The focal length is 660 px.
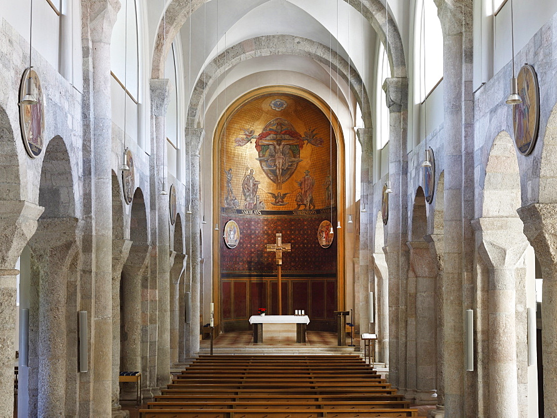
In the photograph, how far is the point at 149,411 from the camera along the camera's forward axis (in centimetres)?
1076

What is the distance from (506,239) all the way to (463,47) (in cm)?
345

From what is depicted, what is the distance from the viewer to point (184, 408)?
11.3 m

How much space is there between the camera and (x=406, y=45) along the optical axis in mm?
16571

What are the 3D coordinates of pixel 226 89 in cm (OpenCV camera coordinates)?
(-222, -512, 2829)

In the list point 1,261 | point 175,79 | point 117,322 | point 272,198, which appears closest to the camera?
point 1,261

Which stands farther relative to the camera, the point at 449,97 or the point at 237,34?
the point at 237,34

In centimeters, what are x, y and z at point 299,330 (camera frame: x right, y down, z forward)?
(83, 471, 2573)

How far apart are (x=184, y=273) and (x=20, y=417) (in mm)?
11202

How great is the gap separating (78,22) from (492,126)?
685 cm

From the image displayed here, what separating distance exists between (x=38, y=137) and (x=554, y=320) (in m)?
6.86

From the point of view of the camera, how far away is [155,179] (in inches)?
663

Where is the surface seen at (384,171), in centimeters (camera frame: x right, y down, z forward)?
(329, -117, 2043)

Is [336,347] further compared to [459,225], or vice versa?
[336,347]

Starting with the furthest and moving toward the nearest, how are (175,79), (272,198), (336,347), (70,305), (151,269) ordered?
1. (272,198)
2. (336,347)
3. (175,79)
4. (151,269)
5. (70,305)

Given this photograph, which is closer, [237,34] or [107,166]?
[107,166]

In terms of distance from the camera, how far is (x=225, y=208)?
3030 centimetres

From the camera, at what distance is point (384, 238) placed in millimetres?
20149

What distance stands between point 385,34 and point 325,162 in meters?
13.4

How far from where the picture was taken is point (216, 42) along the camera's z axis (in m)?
20.9

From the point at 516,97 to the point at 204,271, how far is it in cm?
2219

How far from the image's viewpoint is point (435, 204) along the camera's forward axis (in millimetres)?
13461

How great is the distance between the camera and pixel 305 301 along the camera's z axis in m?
30.6
